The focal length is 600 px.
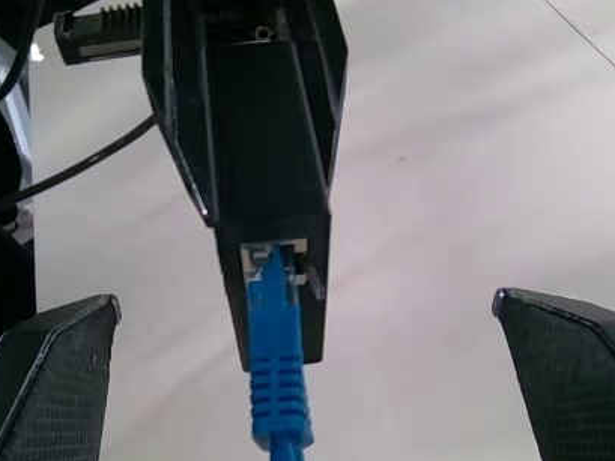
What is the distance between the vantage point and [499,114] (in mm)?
347

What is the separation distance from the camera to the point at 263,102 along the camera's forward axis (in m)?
0.112

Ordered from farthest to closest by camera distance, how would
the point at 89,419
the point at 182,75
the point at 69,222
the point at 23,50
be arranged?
the point at 69,222 → the point at 23,50 → the point at 182,75 → the point at 89,419

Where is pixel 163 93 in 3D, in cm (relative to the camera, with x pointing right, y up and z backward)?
(-2.9, 2.8, -12.1)

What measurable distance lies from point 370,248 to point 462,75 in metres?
0.133

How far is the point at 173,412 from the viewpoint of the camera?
0.289 metres

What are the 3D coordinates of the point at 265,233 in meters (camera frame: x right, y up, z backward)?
(-0.007, -0.001, -0.102)

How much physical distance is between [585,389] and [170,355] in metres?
0.260

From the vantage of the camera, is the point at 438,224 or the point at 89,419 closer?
the point at 89,419

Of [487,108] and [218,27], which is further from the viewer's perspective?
[487,108]

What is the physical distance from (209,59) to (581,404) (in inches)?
3.34

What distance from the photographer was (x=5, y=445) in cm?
5.7

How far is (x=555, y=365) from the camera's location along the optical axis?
0.278 ft

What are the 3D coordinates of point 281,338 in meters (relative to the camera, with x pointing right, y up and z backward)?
(-0.004, -0.017, -0.093)

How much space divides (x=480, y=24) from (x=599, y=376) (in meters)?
0.364

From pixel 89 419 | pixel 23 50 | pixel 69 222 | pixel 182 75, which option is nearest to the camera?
pixel 89 419

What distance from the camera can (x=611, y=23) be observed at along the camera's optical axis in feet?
1.197

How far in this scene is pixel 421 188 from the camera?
329 mm

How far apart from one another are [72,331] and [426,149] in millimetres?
290

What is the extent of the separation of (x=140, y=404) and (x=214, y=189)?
0.226 meters

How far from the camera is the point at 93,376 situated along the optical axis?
0.087m

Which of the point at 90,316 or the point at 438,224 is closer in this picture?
the point at 90,316

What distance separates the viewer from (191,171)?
0.367ft
